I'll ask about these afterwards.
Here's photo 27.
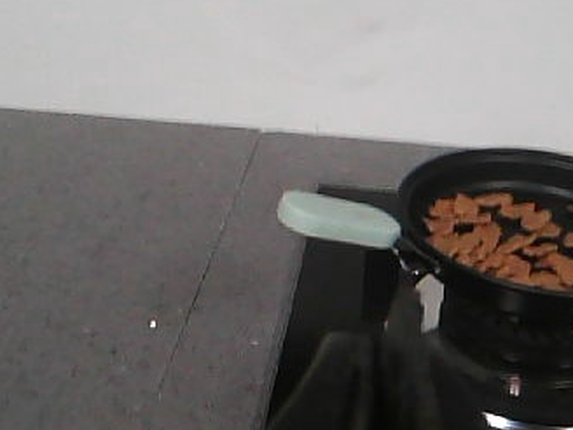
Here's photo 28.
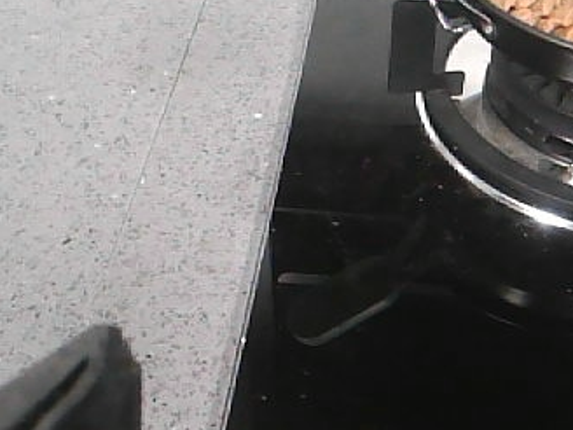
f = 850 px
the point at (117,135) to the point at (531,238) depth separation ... 2.2in
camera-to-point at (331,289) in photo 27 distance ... 22.0in
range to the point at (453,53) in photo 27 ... 28.0in
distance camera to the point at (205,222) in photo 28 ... 14.7in
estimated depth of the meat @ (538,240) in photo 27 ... 18.9in
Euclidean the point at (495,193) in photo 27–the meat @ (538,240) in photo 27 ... 2.3in
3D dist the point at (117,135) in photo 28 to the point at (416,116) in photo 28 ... 5.6in
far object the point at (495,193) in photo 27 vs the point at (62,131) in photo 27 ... The point at (62,131) in photo 27
